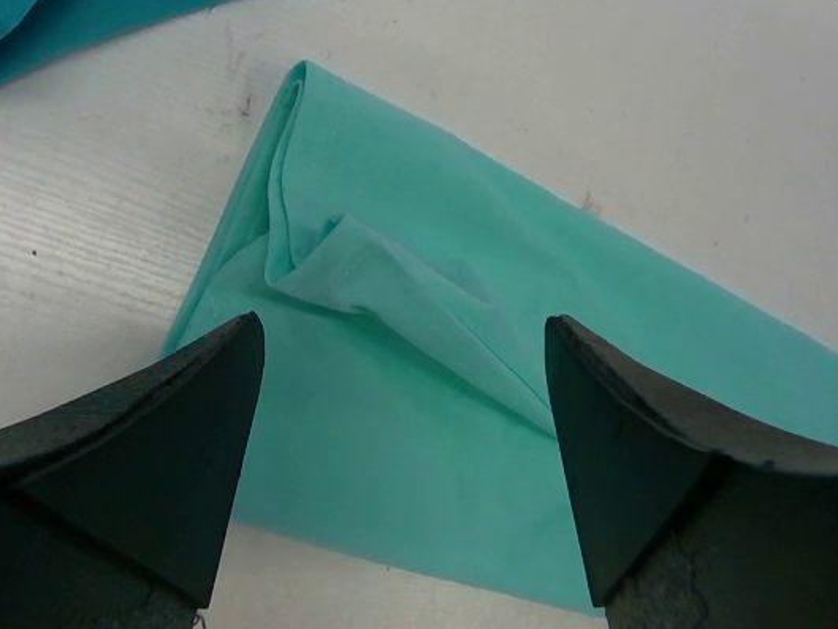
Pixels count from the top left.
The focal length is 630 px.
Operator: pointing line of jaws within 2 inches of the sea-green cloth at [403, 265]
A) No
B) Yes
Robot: A)
